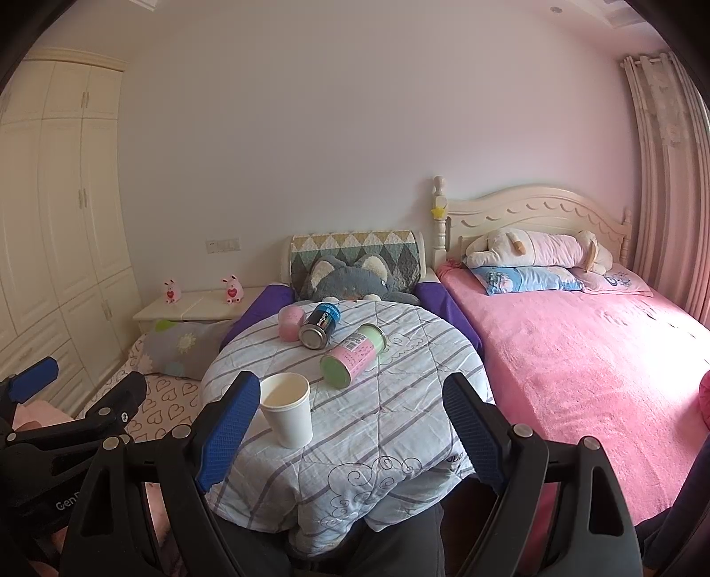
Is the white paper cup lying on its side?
No, it's upright.
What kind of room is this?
It is a bedroom.
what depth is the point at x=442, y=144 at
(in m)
1.26 meters
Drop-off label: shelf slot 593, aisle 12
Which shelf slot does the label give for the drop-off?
Slot 593
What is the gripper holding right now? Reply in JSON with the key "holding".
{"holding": null}
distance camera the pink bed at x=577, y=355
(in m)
0.65 meters
